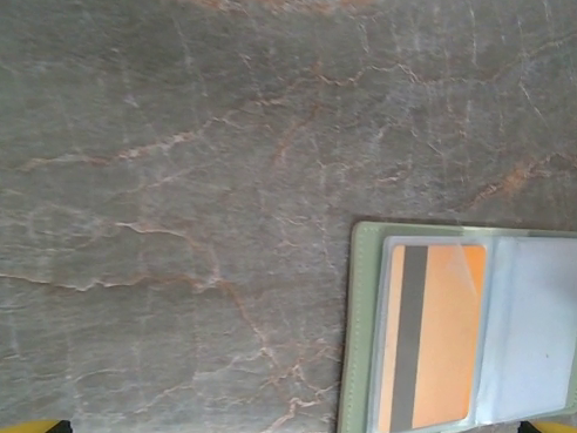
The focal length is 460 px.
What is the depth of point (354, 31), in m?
0.182
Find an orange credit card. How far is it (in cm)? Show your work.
Pixel: (435, 282)
Edge pixels: (425, 426), (436, 245)
Size in pixels = √((436 - 425)² + (426 - 245)²) = 181 px
True size ≈ 8.7 cm
Distance = focal length × true size / size in pixels = 460 × 8.7 / 181 = 22.1 cm
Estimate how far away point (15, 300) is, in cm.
15.2
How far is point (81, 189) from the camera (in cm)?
15.4
